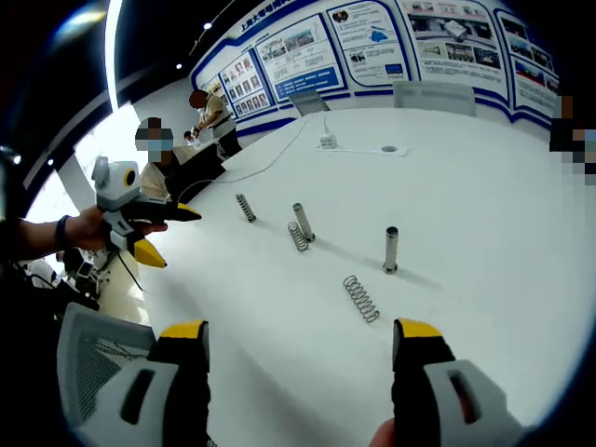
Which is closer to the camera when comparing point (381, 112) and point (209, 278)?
point (209, 278)

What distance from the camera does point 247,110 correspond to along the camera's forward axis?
290.1cm

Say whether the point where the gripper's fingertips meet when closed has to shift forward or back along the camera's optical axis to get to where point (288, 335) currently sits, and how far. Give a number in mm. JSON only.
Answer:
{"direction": "forward", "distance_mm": 52}

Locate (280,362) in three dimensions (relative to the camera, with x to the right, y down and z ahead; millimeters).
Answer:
(-21, 127, 157)

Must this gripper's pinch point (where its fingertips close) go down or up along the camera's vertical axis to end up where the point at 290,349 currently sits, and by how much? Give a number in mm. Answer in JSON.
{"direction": "down", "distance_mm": 54}

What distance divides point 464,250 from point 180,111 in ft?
16.638

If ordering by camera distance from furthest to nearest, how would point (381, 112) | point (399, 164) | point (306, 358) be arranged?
1. point (381, 112)
2. point (399, 164)
3. point (306, 358)

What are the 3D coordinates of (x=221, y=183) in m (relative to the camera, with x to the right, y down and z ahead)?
(-0.261, -0.152, 0.583)

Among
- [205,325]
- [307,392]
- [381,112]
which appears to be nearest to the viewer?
[205,325]

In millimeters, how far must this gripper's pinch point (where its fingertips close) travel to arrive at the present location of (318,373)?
68

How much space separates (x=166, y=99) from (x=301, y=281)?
5.042 metres

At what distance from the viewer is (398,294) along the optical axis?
173 mm

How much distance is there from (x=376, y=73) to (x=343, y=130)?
5.357ft

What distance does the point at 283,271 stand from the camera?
0.244 meters

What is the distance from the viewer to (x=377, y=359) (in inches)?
5.28

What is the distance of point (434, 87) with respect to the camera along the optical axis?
0.555 metres

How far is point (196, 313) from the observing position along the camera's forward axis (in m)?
0.229

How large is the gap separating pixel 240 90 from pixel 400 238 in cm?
360.1

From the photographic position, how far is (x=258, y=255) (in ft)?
0.916

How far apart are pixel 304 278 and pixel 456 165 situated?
14.77 inches

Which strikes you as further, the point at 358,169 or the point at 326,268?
the point at 358,169

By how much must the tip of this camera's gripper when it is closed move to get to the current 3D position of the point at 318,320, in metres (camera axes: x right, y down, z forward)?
(0.012, 0.029, 0.056)

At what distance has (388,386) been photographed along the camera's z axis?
0.366ft

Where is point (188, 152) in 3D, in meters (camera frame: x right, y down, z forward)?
(-0.632, -0.438, 0.896)

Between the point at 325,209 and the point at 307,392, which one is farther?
the point at 325,209

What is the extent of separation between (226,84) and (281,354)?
398.3 centimetres

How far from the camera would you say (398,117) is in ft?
1.997
